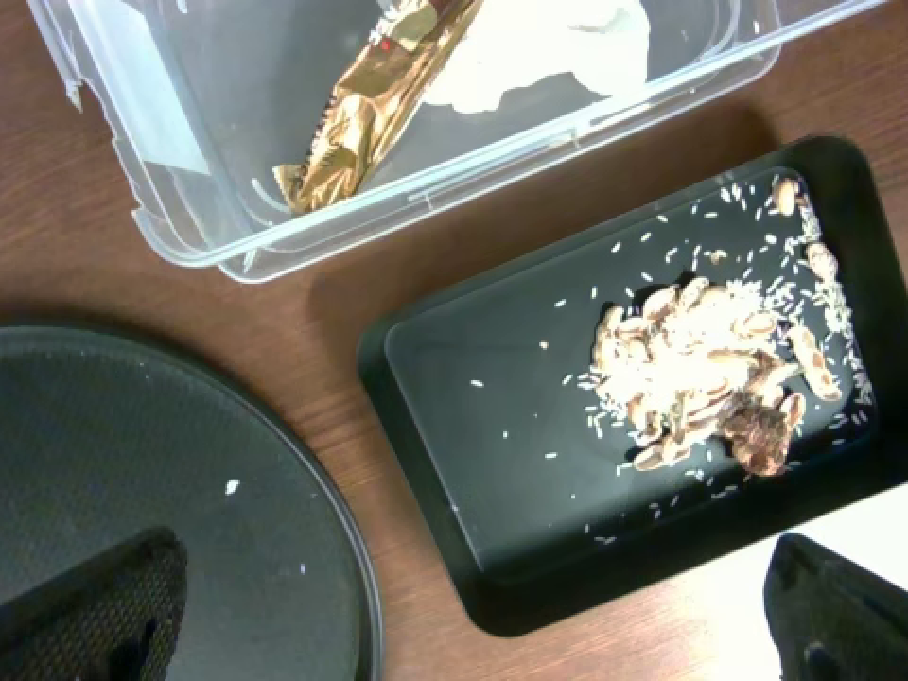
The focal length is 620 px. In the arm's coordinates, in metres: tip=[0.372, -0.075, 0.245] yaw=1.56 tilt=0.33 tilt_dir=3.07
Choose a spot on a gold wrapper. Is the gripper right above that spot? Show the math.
Gold wrapper: pixel (383, 86)
Spot straight below the gripper: (463, 354)
Gap right in the picture ~ -0.038 m
Gap up in the picture ~ 0.132 m
Picture right, in the arm's axes = (cos(yaw), sin(yaw)) = (cos(1.56), sin(1.56)) = (0.011, 1.000)
Picture up, in the arm's axes = (-sin(yaw), cos(yaw)) = (-1.000, 0.011)
Move = gap right * picture right + gap up * picture up = -0.038 * (0.011, 1.000) + 0.132 * (-1.000, 0.011) = (-0.132, -0.037) m
Goal = tip + move = (0.372, -0.075) + (-0.132, -0.037) = (0.240, -0.112) m
Distance to move = sqrt((-0.132)**2 + (-0.037)**2) = 0.137 m
Lined up (within 0.02 m)? 0.137 >= 0.02, so no
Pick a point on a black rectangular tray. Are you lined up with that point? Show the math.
Black rectangular tray: pixel (562, 530)
Spot straight below the gripper: (463, 354)
Gap right in the picture ~ 0.058 m
Gap up in the picture ~ -0.102 m
Picture right, in the arm's axes = (cos(yaw), sin(yaw)) = (cos(1.56), sin(1.56)) = (0.011, 1.000)
Picture up, in the arm's axes = (-sin(yaw), cos(yaw)) = (-1.000, 0.011)
Move = gap right * picture right + gap up * picture up = 0.058 * (0.011, 1.000) + (-0.102) * (-1.000, 0.011) = (0.103, 0.057) m
Goal = tip + move = (0.372, -0.075) + (0.103, 0.057) = (0.475, -0.018) m
Distance to move = sqrt(0.103**2 + 0.057**2) = 0.118 m
Lined up (within 0.02 m)? 0.118 >= 0.02, so no
